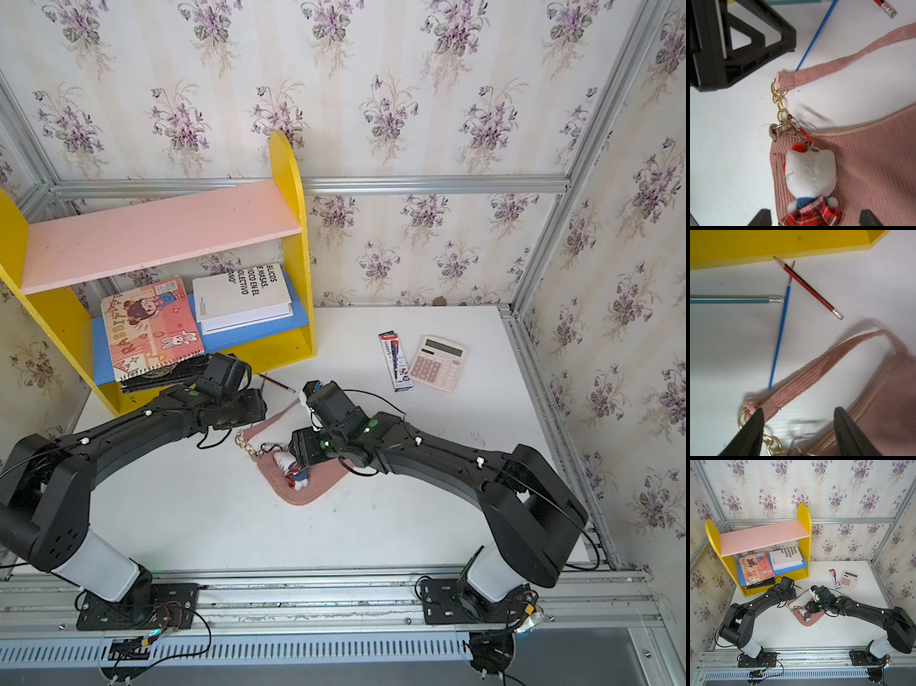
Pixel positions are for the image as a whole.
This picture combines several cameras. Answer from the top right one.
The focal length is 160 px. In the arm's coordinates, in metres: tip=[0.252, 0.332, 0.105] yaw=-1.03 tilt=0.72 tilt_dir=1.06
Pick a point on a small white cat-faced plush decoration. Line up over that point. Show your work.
Small white cat-faced plush decoration: pixel (811, 173)
Spot straight below the gripper: (843, 189)
Gap right in the picture ≈ -0.025 m
Gap up in the picture ≈ 0.017 m
Picture right, in the arm's axes = (cos(yaw), sin(yaw)) = (cos(-1.03), sin(-1.03)) = (0.515, -0.857)
Picture up, in the arm's axes = (-sin(yaw), cos(yaw)) = (0.857, 0.515)
Move = gap right × picture right + gap up × picture up = -0.025 × (0.515, -0.857) + 0.017 × (0.857, 0.515) = (0.002, 0.030) m
New position = tip + move = (0.252, 0.332) + (0.002, 0.030) = (0.254, 0.362) m
Distance to move = √(0.002² + 0.030²) = 0.030 m
Lined up before moving (within 0.02 m)? 0.030 ≥ 0.02, so no
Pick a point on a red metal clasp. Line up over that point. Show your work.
Red metal clasp: pixel (799, 130)
Spot straight below the gripper: (843, 189)
Gap right in the picture ≈ -0.054 m
Gap up in the picture ≈ 0.064 m
Picture right, in the arm's axes = (cos(yaw), sin(yaw)) = (cos(-1.03), sin(-1.03)) = (0.515, -0.857)
Picture up, in the arm's axes = (-sin(yaw), cos(yaw)) = (0.857, 0.515)
Move = gap right × picture right + gap up × picture up = -0.054 × (0.515, -0.857) + 0.064 × (0.857, 0.515) = (0.027, 0.079) m
New position = tip + move = (0.252, 0.332) + (0.027, 0.079) = (0.279, 0.411) m
Distance to move = √(0.027² + 0.079²) = 0.083 m
Lined up before moving (within 0.02 m)? 0.083 ≥ 0.02, so no
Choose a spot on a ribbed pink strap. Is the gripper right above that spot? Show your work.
Ribbed pink strap: pixel (852, 57)
Spot straight below the gripper: (843, 189)
Gap right in the picture ≈ 0.012 m
Gap up in the picture ≈ 0.149 m
Picture right, in the arm's axes = (cos(yaw), sin(yaw)) = (cos(-1.03), sin(-1.03)) = (0.515, -0.857)
Picture up, in the arm's axes = (-sin(yaw), cos(yaw)) = (0.857, 0.515)
Move = gap right × picture right + gap up × picture up = 0.012 × (0.515, -0.857) + 0.149 × (0.857, 0.515) = (0.134, 0.066) m
New position = tip + move = (0.252, 0.332) + (0.134, 0.066) = (0.386, 0.398) m
Distance to move = √(0.134² + 0.066²) = 0.149 m
Lined up (within 0.02 m)? 0.149 ≥ 0.02, so no
